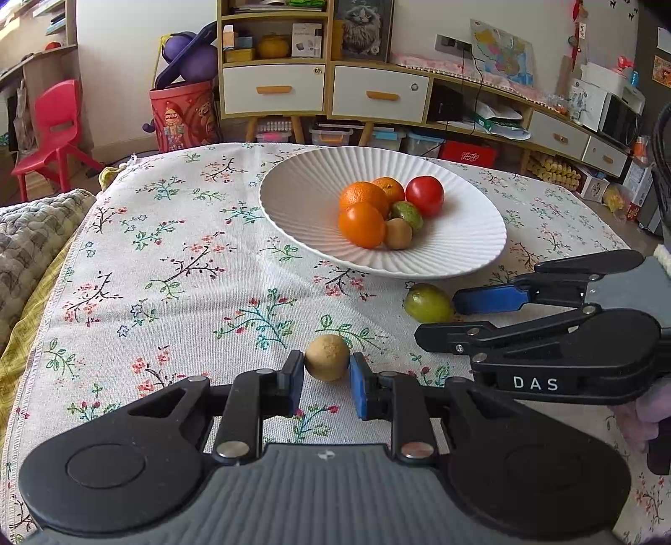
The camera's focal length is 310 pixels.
pixel x=146, y=351 or pixel x=550, y=140 nearer to camera
pixel x=146, y=351
the tan fruit at x=327, y=356 or pixel x=393, y=132 nearer to camera
tan fruit at x=327, y=356
pixel x=557, y=381 or pixel x=191, y=272 nearer to camera
pixel x=557, y=381
pixel x=557, y=245 or pixel x=394, y=53 nearer to camera
pixel x=557, y=245
